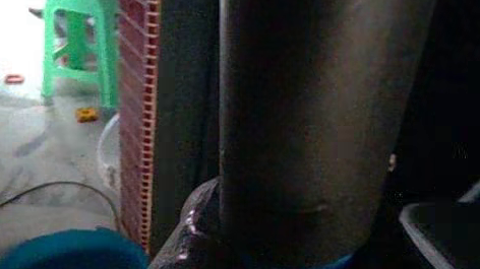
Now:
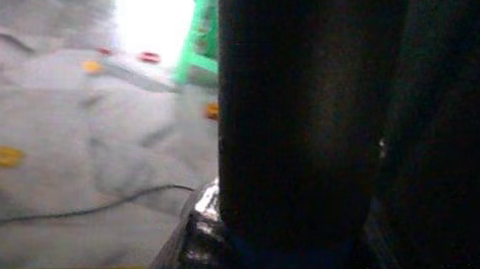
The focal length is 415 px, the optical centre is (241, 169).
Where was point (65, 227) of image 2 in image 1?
out of view
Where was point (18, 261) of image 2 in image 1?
out of view
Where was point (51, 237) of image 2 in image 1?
out of view
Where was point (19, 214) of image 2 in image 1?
out of view
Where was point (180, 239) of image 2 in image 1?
on the gripper
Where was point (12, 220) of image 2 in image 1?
out of view
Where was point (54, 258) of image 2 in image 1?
out of view
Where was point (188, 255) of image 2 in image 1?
on the gripper
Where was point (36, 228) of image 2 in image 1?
out of view
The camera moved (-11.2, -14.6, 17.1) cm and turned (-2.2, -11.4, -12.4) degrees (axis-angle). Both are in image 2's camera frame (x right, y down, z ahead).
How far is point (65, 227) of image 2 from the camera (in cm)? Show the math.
Same point in image 1: out of view, so can't triangulate
Depth by eye ~ 95.6 cm
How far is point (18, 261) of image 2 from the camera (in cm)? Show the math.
Same point in image 1: out of view, so can't triangulate
Depth by eye ~ 88.2 cm
